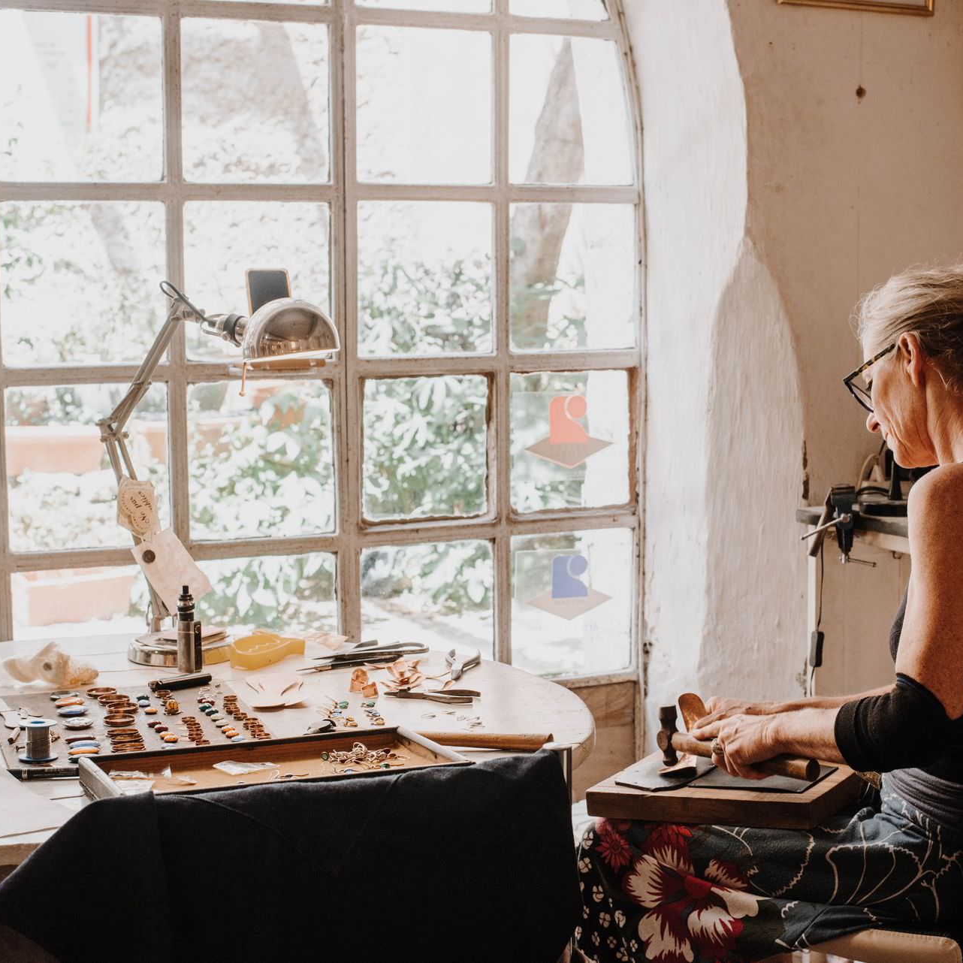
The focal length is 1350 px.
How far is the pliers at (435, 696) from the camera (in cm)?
241.2
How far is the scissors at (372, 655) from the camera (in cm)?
268.9
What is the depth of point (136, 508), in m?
2.709
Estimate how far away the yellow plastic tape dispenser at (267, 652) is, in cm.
266.6
